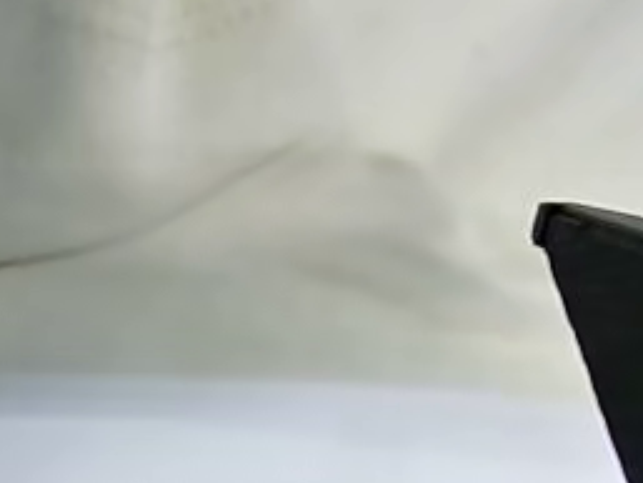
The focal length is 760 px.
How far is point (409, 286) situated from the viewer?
0.121 metres

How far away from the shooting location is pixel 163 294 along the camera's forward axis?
0.104 meters

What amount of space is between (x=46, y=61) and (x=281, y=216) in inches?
1.59

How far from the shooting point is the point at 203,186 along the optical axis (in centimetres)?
10.7

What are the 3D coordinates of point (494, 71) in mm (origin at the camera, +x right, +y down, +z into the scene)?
(29, -29, 136)

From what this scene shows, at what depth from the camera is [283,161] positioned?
0.113 metres

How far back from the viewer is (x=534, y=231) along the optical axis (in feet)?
0.342

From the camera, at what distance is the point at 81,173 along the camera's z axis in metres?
0.097

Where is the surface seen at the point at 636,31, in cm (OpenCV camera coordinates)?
(5.9, -4.0, 15.5)

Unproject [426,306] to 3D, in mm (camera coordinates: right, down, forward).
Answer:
(15, 10, 122)

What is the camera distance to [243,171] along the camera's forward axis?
0.360 ft

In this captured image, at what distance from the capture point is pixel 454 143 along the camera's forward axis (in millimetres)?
129

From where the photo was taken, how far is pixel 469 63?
13.3cm
